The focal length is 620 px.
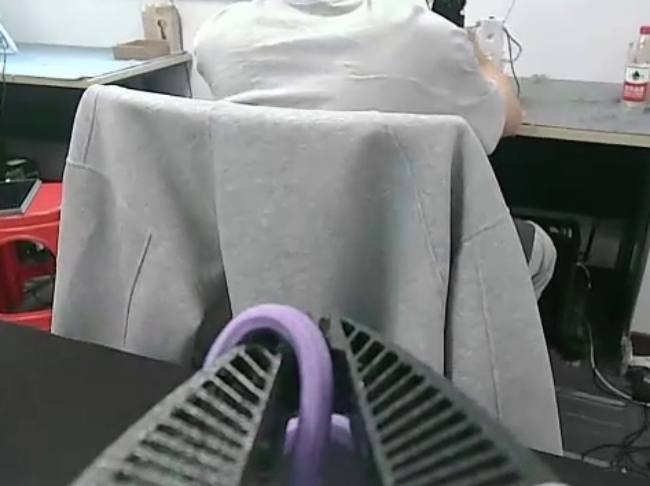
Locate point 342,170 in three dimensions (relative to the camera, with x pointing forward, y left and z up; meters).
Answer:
(0.630, -0.018, 0.074)

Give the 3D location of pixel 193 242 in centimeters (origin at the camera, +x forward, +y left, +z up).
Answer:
(75.4, 15.8, 0.1)

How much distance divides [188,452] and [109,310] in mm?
751

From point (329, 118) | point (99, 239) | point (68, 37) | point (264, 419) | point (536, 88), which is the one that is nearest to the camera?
point (264, 419)

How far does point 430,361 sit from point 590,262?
4.393 feet

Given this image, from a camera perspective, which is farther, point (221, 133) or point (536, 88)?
point (536, 88)

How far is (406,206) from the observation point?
0.64 metres

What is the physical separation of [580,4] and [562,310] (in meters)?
0.84

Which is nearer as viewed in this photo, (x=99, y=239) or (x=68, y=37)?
(x=99, y=239)

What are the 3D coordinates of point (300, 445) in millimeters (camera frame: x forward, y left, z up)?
(117, 4, -37)

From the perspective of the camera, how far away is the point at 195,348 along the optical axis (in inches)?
30.45

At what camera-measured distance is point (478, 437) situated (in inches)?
3.70

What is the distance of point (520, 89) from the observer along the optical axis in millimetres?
1713

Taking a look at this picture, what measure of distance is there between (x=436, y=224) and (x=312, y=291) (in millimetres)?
156

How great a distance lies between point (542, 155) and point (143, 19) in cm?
125.8

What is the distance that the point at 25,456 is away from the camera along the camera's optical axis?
530 mm

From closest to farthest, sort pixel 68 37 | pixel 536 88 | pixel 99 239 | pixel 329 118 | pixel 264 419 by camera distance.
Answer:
pixel 264 419 → pixel 329 118 → pixel 99 239 → pixel 536 88 → pixel 68 37

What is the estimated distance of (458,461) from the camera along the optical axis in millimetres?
90

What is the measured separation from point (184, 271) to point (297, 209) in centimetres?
18.5

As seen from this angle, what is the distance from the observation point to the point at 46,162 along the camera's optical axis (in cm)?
186.1

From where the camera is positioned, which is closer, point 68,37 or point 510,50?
point 510,50

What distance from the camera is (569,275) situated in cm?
171.4

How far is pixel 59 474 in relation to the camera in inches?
20.17
